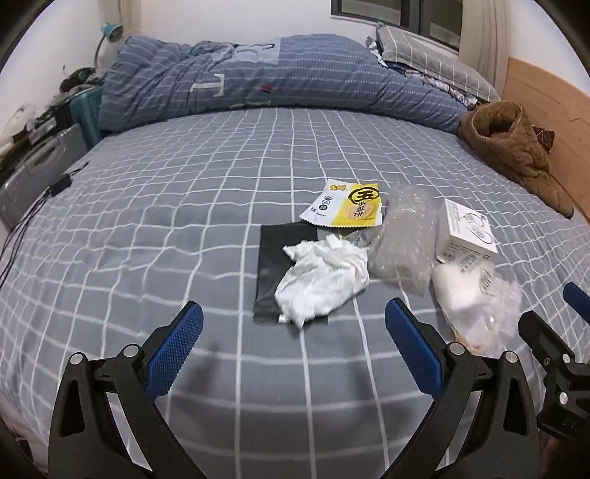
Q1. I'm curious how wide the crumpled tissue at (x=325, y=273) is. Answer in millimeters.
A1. 77 mm

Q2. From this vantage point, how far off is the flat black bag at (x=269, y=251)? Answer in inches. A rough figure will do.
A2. 8 in

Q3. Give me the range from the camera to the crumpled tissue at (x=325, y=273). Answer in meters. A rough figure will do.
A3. 0.18 m

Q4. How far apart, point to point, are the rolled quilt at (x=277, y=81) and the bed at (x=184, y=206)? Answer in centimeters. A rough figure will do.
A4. 58 cm

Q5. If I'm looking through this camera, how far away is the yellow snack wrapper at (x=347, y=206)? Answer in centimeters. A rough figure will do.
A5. 26 cm

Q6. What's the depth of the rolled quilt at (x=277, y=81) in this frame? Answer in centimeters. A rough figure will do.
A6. 59 cm

